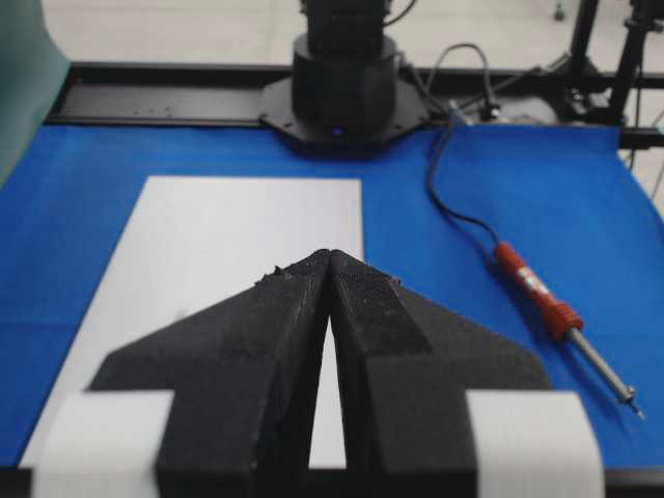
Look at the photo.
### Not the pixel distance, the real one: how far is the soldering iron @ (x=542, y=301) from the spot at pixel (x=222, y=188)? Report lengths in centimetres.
32.7 cm

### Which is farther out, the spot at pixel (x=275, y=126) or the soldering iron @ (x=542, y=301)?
the spot at pixel (x=275, y=126)

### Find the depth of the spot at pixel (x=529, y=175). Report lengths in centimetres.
68.6 cm

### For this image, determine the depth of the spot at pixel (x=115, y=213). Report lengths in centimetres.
62.3 cm

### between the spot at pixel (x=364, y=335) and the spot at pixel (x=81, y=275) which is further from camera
the spot at pixel (x=81, y=275)

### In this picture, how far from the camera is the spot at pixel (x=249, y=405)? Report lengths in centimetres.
7.0 cm

